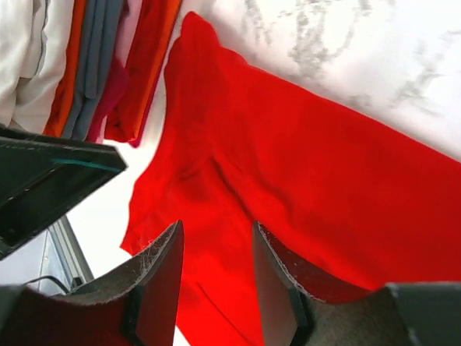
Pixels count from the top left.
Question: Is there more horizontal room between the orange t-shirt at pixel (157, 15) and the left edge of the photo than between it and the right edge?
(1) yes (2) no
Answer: 2

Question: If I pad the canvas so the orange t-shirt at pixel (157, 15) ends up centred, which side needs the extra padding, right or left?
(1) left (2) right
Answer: 1

